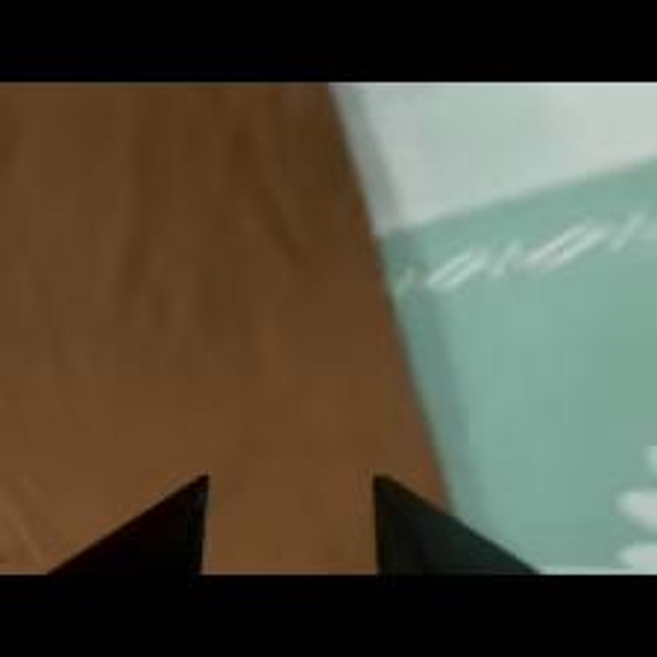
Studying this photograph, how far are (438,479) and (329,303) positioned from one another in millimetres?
78

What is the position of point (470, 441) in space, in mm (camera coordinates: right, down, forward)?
(66, 27, 241)

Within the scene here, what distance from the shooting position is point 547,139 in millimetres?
194

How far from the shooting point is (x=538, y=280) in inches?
8.25

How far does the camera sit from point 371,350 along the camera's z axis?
0.816 feet

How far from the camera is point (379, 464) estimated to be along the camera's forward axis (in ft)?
0.860

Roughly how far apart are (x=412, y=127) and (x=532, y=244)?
5.3 cm

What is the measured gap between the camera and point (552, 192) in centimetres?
19.9

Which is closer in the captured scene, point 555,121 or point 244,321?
point 555,121

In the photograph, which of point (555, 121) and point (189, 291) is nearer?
point (555, 121)

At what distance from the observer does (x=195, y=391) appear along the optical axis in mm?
276

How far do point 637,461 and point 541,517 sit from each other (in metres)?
0.040

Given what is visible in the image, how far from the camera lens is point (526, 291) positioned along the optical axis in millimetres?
213

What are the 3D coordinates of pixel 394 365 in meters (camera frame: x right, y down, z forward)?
(0.040, 0.000, 0.246)

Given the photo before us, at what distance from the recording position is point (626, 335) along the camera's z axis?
0.662 ft

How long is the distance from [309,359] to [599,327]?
102 mm

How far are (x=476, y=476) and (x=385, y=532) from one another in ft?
0.257

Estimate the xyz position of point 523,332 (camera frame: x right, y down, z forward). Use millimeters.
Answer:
(77, -10, 218)

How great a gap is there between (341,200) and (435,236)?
0.116 feet

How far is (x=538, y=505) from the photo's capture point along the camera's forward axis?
23.7cm
